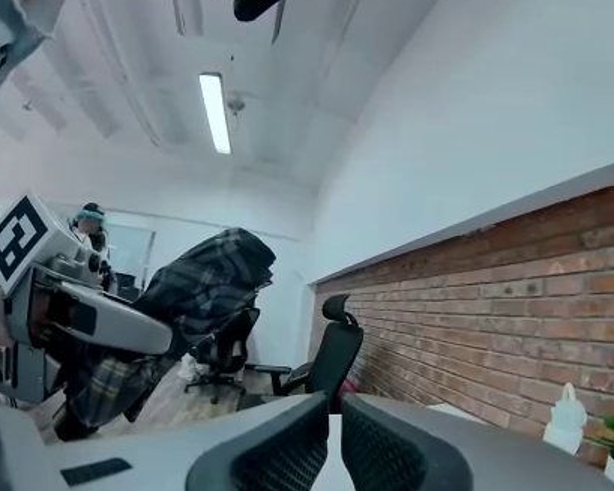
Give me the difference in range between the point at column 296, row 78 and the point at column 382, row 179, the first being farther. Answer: Along the viewing axis, the point at column 296, row 78 lies beyond the point at column 382, row 179 by 0.70 m.
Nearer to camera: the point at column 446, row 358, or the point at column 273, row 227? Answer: In the depth comparison of the point at column 446, row 358 and the point at column 273, row 227, the closer one is the point at column 446, row 358.
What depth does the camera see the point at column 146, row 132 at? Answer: The depth of the point at column 146, row 132 is 3.57 m.
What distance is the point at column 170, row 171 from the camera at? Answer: The point at column 170, row 171 is at a depth of 3.97 m.
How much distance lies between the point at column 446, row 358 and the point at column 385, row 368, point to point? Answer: The real-world distance between the point at column 446, row 358 and the point at column 385, row 368 is approximately 0.54 m.
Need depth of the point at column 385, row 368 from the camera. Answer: The camera sees the point at column 385, row 368 at a depth of 1.21 m.
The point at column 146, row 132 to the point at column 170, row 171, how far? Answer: The direct distance between the point at column 146, row 132 and the point at column 170, row 171 works out to 0.85 m.
